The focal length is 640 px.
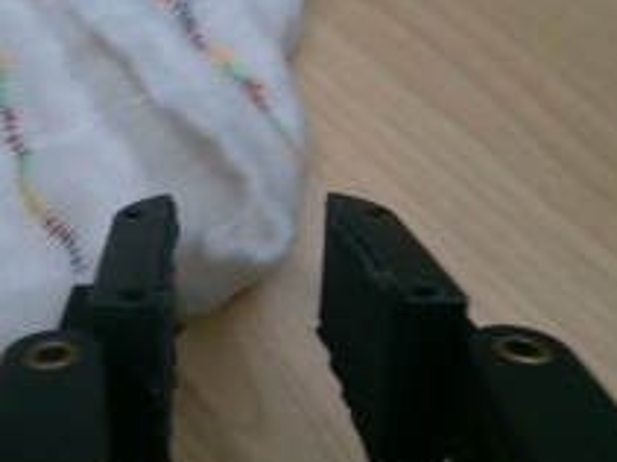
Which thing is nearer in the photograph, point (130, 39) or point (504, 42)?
point (130, 39)

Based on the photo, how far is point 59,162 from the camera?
15.4 centimetres

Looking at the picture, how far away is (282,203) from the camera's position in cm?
16.1

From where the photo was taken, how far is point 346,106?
186 mm

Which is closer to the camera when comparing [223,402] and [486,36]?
[223,402]

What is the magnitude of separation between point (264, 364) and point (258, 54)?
0.087 meters

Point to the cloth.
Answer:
(223, 247)

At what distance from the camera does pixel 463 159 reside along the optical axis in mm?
185

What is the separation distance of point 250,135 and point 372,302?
92 mm

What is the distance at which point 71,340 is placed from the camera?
0.221 ft

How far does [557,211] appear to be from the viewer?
0.183 metres

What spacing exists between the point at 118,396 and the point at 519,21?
0.192m

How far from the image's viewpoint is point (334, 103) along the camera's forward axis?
185mm

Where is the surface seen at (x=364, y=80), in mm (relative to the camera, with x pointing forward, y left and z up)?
(192, -16, 45)

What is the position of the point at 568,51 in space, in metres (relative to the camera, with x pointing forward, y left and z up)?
(0.215, -0.081, 0.057)

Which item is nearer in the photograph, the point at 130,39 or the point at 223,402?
the point at 223,402

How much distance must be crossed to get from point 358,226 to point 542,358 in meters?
0.029

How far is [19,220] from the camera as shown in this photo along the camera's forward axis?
14.3 centimetres
